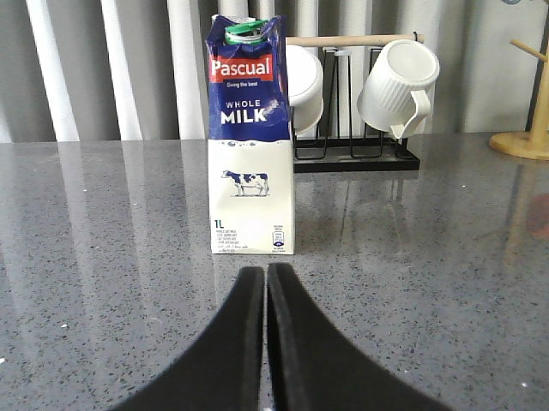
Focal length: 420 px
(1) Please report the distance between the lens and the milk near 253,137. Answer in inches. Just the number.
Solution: 13.0
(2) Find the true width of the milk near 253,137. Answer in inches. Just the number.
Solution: 2.5
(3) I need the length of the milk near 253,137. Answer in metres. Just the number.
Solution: 0.182
